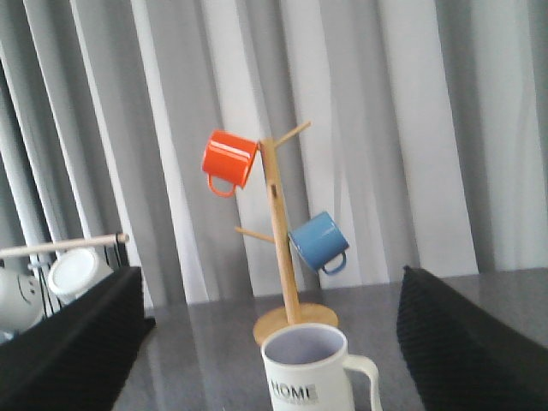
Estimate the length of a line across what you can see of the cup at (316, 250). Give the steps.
Real size ≈ 6.9 cm
Edge pixels: (303, 259), (342, 234)
Size in pixels = √((342 - 303)² + (259 - 234)²) = 46 px
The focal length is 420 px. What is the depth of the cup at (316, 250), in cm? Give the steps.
Depth = focal length × real size / size in pixels = 420 × 6.9 / 46 = 63.0 cm
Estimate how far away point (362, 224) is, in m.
0.776
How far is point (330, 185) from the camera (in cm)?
77.4
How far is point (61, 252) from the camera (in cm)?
71.4
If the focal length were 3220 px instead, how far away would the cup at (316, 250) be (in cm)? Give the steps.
Depth = focal length × real size / size in pixels = 3220 × 6.9 / 46 = 483.0 cm
